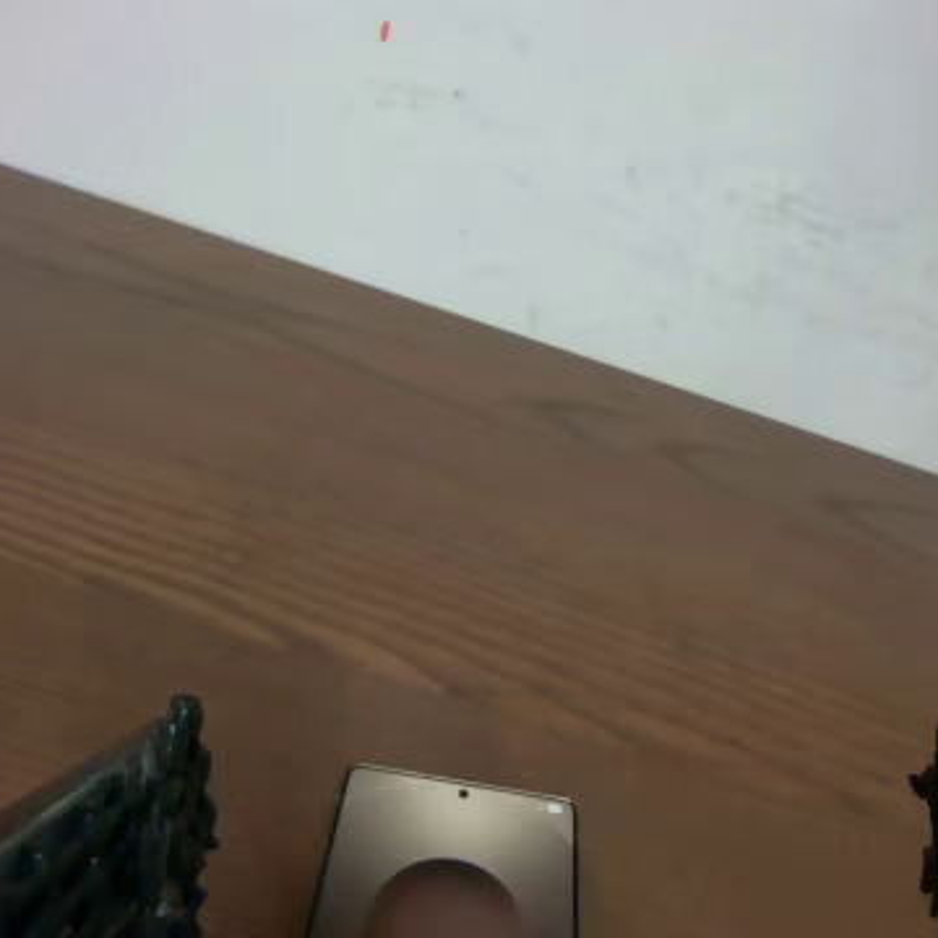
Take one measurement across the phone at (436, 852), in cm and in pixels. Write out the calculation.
Actual size ≈ 7.5 cm
Edge pixels: (329, 852), (574, 852)
Size in pixels = 574 - 329 = 245 px
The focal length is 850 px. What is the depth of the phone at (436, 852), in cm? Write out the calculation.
Distance from the camera = focal length * actual size / size in pixels = 850 * 7.5 / 245 = 26.0 cm
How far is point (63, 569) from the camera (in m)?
0.307
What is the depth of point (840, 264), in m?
0.574
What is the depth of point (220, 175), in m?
0.569
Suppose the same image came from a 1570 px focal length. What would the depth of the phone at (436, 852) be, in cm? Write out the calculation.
Distance from the camera = focal length * actual size / size in pixels = 1570 * 7.5 / 245 = 48.1 cm
